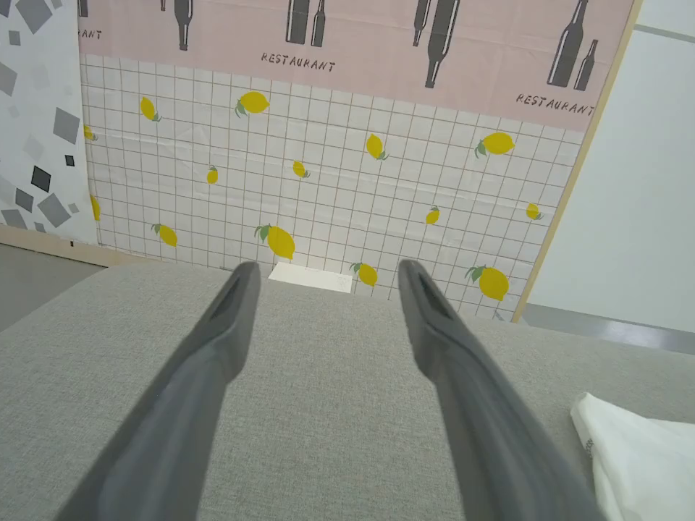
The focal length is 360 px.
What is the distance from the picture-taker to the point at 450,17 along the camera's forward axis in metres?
0.771

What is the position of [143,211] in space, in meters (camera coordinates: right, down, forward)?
(-0.605, -0.146, 1.002)

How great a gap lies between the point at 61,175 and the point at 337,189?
2.716 feet

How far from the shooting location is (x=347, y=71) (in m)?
0.822

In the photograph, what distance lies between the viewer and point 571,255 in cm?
115.1

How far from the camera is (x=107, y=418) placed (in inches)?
9.69

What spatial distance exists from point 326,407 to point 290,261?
764mm

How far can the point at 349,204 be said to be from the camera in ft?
3.126

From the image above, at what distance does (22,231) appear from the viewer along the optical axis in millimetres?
1064

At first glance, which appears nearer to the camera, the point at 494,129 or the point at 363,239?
the point at 494,129

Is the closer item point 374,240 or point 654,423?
point 654,423

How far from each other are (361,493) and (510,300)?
90.5 centimetres

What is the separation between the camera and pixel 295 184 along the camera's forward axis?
3.083 feet

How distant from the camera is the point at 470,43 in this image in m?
0.790

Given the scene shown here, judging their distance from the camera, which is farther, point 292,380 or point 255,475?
point 292,380

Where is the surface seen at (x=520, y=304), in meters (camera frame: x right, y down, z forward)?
(0.475, 0.119, 1.025)

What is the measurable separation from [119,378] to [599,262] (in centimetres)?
130.5

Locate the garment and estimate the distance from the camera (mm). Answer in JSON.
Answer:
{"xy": [671, 464], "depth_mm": 304}
